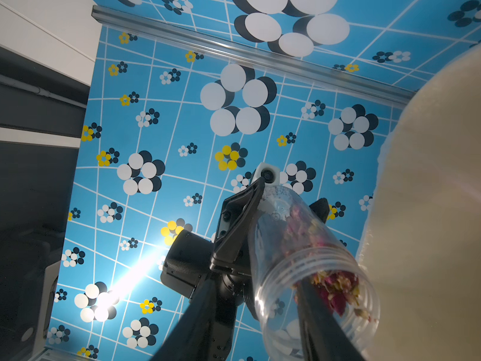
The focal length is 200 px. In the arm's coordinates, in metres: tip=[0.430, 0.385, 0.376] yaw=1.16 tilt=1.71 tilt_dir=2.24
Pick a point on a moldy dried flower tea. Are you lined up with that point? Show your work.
Moldy dried flower tea: pixel (334, 287)
Spot straight below the gripper: (356, 326)
Error right in the picture: about 0.013 m, after correcting for the viewing angle (in raw pixels, the point is left of the landing spot)
Error up in the picture: about 0.000 m
Picture right, in the arm's axes = (cos(yaw), sin(yaw)) = (cos(1.16), sin(1.16)) = (0.399, 0.917)
Picture up, in the arm's axes = (-sin(yaw), cos(yaw)) = (-0.917, 0.399)
Move = error right * picture right + error up * picture up = 0.013 * (0.399, 0.917) + 0.000 * (-0.917, 0.399) = (0.005, 0.012) m
Target = tip + move = (0.430, 0.385) + (0.005, 0.012) = (0.435, 0.397) m
Length of the move = sqrt(0.005^2 + 0.012^2) = 0.013 m
Lined up (within 0.02 m)? 0.013 < 0.02, so yes
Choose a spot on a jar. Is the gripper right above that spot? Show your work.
Jar: pixel (301, 250)
Spot straight below the gripper: (356, 326)
Error right in the picture: about 0.021 m, after correcting for the viewing angle (in raw pixels, the point is left of the landing spot)
Error up in the picture: about 0.012 m
Picture right, in the arm's axes = (cos(yaw), sin(yaw)) = (cos(1.16), sin(1.16)) = (0.399, 0.917)
Picture up, in the arm's axes = (-sin(yaw), cos(yaw)) = (-0.917, 0.399)
Move = error right * picture right + error up * picture up = 0.021 * (0.399, 0.917) + 0.012 * (-0.917, 0.399) = (-0.003, 0.024) m
Target = tip + move = (0.430, 0.385) + (-0.003, 0.024) = (0.427, 0.409) m
Length of the move = sqrt((-0.003)^2 + 0.024^2) = 0.024 m
Lined up (within 0.02 m)? 0.024 >= 0.02, so no
